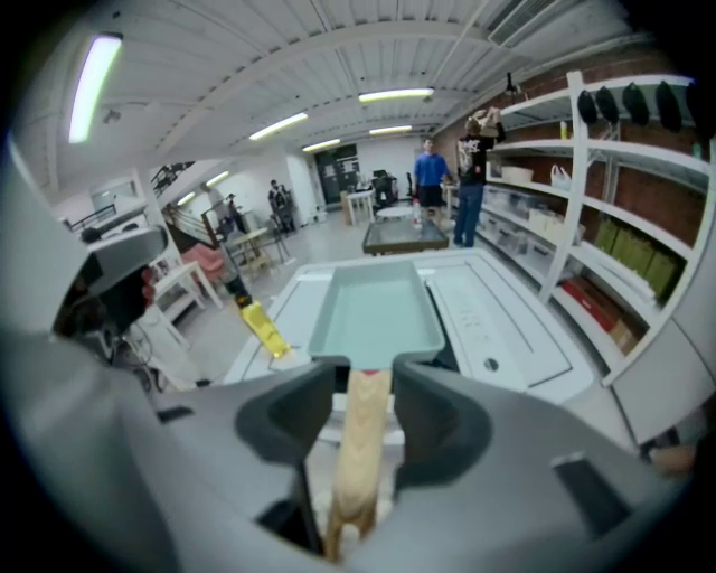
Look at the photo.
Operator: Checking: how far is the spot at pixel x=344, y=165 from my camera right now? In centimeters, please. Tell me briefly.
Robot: Measured from the camera, the spot at pixel x=344, y=165 is 569.4 cm away.
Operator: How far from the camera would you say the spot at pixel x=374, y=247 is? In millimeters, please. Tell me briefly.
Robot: The z-distance from the camera to the spot at pixel x=374, y=247 is 1213 mm.
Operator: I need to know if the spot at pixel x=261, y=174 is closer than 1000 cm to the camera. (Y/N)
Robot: Y.
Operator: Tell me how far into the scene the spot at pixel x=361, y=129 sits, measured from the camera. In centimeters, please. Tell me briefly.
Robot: The range from the camera to the spot at pixel x=361, y=129 is 457.1 cm.
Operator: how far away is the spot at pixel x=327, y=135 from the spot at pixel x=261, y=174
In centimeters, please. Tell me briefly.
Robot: From the spot at pixel x=261, y=174 to the spot at pixel x=327, y=135 it is 265.2 cm.
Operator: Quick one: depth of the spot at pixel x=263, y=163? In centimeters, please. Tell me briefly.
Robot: Measured from the camera, the spot at pixel x=263, y=163 is 448.0 cm away.
